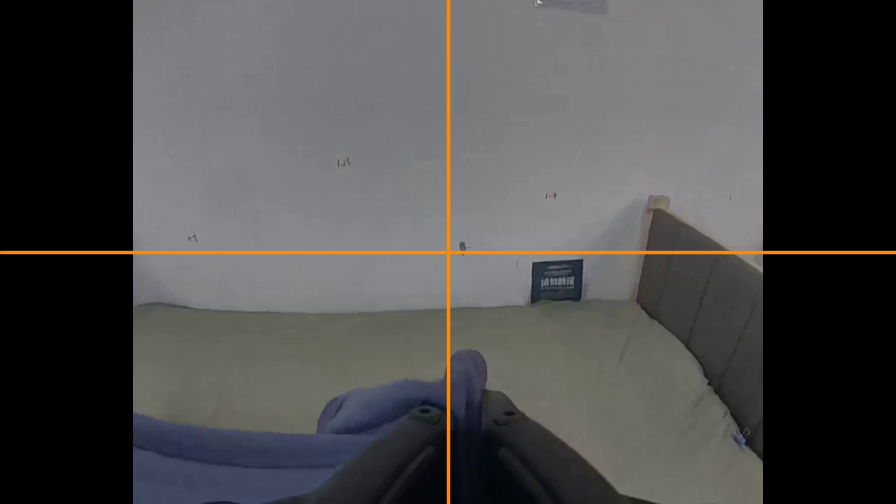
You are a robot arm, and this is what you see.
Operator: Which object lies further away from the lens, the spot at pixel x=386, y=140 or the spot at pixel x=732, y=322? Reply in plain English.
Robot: the spot at pixel x=386, y=140
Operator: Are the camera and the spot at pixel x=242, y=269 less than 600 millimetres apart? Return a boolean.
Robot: False
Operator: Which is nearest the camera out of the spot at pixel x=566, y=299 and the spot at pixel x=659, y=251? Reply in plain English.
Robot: The closer one is the spot at pixel x=659, y=251.
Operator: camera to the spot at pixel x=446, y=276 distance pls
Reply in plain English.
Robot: Around 1080 millimetres.
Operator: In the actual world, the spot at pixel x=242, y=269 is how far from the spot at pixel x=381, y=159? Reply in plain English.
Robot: Close to 636 millimetres.
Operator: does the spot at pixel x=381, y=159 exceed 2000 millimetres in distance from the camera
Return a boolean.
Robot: False
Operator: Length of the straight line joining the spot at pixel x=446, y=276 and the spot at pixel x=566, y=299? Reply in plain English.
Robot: roughly 410 millimetres
